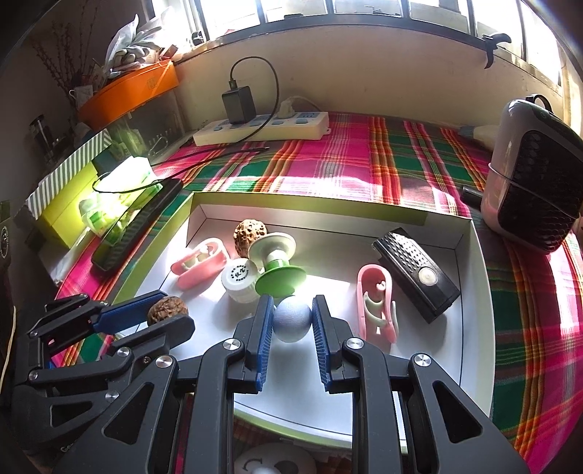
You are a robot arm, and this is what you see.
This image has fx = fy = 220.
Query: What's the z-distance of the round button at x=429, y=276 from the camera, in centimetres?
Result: Around 11.7 cm
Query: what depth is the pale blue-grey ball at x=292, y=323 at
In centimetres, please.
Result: Around 10.9 cm
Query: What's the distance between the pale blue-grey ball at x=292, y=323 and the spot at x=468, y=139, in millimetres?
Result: Around 423 mm
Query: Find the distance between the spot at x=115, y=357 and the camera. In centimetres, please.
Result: Around 7.2 cm
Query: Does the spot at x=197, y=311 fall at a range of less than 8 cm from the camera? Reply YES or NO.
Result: NO
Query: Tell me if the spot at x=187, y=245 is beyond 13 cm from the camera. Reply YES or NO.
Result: YES
